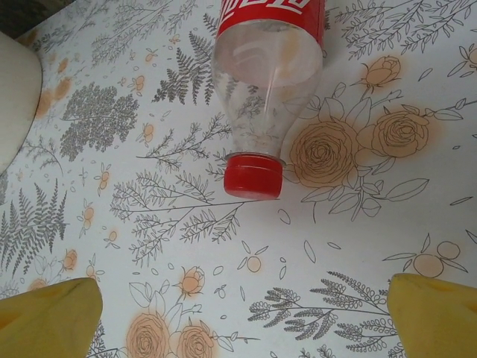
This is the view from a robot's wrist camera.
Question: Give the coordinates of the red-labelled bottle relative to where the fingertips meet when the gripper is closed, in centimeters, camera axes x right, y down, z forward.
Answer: 1.3, -9.7, 5.7

